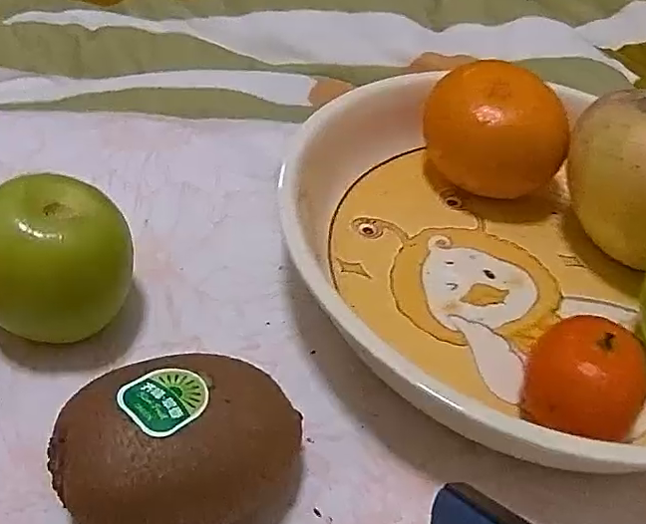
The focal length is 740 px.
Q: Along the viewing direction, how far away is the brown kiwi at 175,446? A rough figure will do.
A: The camera is 16 centimeters from the brown kiwi at 175,446.
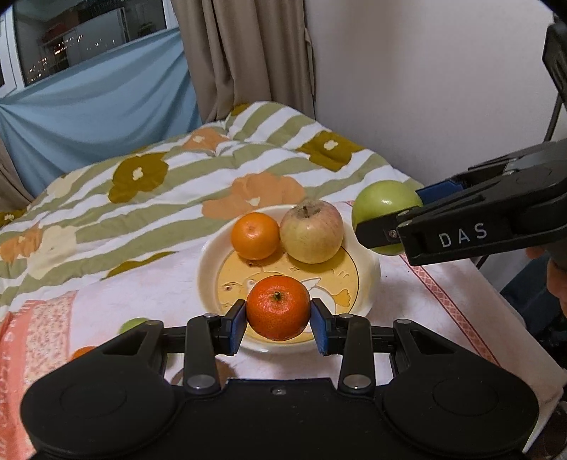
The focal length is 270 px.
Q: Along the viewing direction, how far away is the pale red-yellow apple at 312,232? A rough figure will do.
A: The camera is 27 centimeters from the pale red-yellow apple at 312,232.
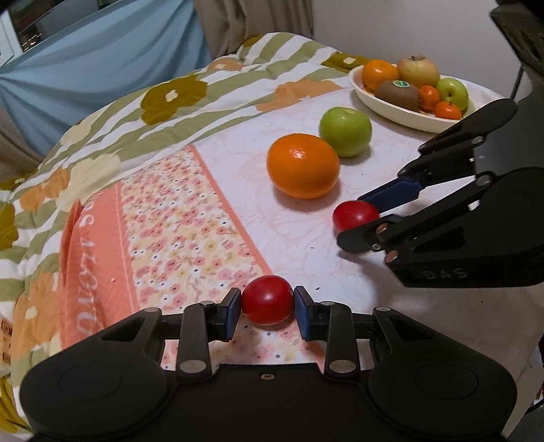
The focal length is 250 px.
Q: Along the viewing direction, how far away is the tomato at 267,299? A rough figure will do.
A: The camera is 14 centimeters from the tomato at 267,299.
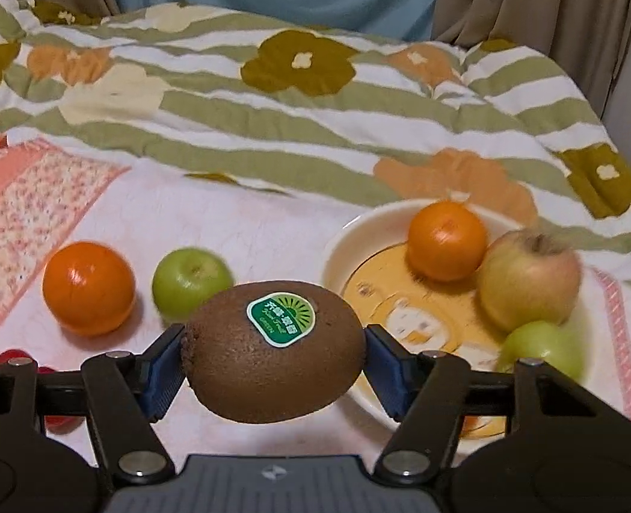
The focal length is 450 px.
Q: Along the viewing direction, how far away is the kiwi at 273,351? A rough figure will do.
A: The camera is 12 centimeters from the kiwi at 273,351.
